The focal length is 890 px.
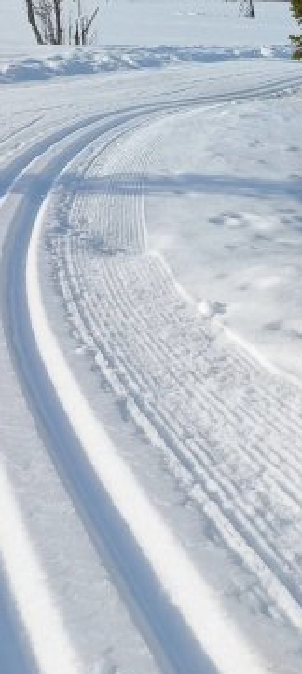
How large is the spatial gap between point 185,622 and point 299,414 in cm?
136

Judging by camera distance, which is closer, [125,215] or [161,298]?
[161,298]

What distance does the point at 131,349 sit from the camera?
417 centimetres

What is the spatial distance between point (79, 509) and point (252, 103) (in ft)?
39.7

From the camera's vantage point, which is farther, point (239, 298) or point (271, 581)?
point (239, 298)

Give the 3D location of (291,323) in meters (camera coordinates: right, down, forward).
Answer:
(0.70, -0.07, 4.46)

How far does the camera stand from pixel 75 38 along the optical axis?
125 feet

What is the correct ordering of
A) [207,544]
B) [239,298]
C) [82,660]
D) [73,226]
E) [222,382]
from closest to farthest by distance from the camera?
[82,660]
[207,544]
[222,382]
[239,298]
[73,226]

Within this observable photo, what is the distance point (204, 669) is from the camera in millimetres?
2218

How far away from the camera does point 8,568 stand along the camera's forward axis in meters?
2.57

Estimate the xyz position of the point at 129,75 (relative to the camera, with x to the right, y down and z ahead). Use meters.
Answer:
(-0.48, -5.93, 19.64)

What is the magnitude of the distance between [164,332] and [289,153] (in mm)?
5974

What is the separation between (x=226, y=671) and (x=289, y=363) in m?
1.97

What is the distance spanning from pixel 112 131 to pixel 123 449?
7964 mm

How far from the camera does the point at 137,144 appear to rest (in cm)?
977

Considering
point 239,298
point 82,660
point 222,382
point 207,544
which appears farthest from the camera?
point 239,298

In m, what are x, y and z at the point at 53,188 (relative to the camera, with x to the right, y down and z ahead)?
(-0.83, -1.25, 7.41)

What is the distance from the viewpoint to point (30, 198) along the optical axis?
706 centimetres

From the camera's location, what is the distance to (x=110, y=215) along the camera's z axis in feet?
21.9

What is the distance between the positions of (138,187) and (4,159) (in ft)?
5.64

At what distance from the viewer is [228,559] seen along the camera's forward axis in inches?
102

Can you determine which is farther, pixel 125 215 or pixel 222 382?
pixel 125 215

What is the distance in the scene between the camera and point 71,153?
29.7 ft
